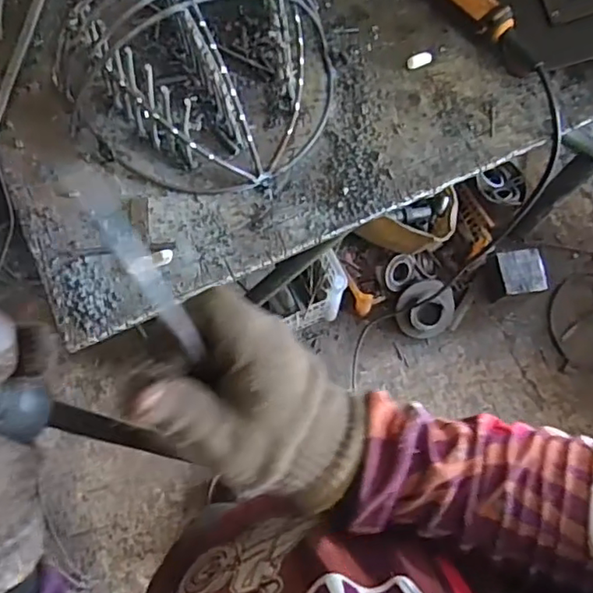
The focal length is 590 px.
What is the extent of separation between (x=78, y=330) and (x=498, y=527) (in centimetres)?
33.2

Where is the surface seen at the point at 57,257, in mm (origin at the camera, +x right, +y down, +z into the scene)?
(-198, -33, 491)

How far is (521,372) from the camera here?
1373 mm

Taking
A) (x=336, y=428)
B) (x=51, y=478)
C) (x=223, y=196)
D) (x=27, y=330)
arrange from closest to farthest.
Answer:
(x=27, y=330) → (x=336, y=428) → (x=223, y=196) → (x=51, y=478)

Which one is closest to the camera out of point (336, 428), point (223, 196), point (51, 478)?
point (336, 428)

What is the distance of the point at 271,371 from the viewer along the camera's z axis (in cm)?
30.3

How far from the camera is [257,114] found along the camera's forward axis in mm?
543

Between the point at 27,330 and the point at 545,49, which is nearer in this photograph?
the point at 27,330

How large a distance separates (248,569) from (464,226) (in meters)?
1.12

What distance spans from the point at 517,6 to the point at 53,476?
122.5 cm

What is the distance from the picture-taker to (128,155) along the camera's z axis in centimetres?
52.3

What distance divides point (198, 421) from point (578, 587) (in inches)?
8.63

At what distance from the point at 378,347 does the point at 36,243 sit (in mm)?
969

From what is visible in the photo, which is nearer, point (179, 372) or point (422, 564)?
point (179, 372)

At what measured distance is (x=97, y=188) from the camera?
51.3cm

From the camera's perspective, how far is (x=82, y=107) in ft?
1.75

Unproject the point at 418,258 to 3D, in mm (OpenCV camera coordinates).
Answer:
(288, -92, 1382)

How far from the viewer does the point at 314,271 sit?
1254mm

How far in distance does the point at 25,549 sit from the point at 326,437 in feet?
0.49

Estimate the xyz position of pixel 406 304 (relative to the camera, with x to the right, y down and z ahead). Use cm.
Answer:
(24.7, 1.5, 132.9)

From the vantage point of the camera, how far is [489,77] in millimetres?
557

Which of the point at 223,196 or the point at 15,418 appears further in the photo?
the point at 223,196

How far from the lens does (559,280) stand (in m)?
1.37
